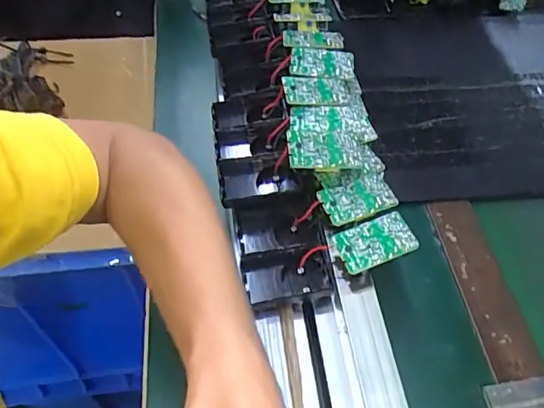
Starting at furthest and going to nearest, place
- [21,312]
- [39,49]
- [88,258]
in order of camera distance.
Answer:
[39,49]
[21,312]
[88,258]

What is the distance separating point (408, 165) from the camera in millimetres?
567

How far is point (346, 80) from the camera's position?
1.656ft

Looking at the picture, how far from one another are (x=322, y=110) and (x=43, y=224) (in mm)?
261

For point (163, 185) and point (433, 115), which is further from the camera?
point (433, 115)

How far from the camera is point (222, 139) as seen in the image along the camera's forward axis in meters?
0.478

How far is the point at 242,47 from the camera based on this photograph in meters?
0.551

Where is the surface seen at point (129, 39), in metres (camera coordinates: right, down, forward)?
(-0.204, -0.236, 0.737)

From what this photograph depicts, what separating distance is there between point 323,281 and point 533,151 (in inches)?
12.77

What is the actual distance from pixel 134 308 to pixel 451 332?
1.246 ft

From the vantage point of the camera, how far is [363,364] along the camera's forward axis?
38.0cm

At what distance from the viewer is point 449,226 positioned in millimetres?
518

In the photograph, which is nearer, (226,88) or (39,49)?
(226,88)

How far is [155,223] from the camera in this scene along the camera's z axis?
309mm

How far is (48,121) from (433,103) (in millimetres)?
466

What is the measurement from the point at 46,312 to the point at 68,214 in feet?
1.144

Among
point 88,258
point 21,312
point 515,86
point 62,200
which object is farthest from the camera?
point 515,86

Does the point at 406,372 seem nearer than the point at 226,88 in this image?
Yes

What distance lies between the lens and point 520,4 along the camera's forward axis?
0.758 metres

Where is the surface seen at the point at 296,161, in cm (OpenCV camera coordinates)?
(2.1, -3.6, 42.5)

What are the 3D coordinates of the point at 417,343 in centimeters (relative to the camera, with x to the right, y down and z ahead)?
(13.2, 12.7, 45.1)

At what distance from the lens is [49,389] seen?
774mm

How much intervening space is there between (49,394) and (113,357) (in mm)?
133
